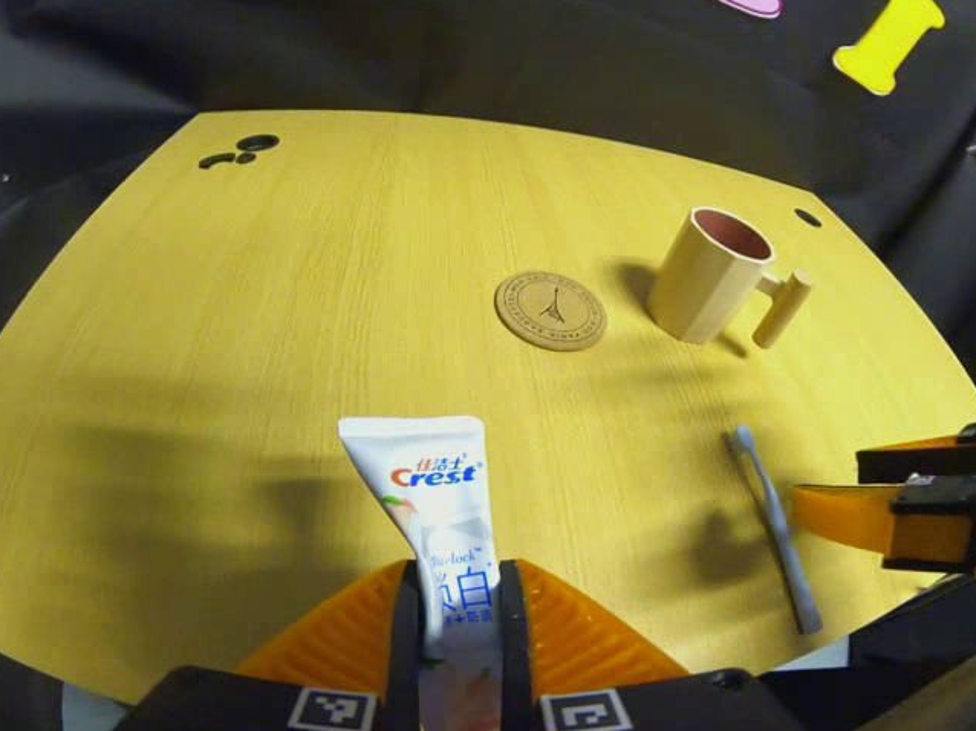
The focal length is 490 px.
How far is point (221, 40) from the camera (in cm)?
46.5
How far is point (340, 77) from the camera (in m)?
0.559
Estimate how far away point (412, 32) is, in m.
0.502
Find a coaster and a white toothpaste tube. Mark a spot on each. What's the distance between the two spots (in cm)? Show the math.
Coaster: at (546, 305), depth: about 39.2 cm
White toothpaste tube: at (416, 453), depth: about 12.9 cm
Offset across the image: about 11.0 cm
Depth offset = 39.2 - 12.9 = 26.3 cm
Straight-line distance = sqrt(offset across the image^2 + depth offset^2) = sqrt(11.0^2 + 26.3^2) = 28.5 cm
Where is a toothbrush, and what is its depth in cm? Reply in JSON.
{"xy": [744, 435], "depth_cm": 31.9}
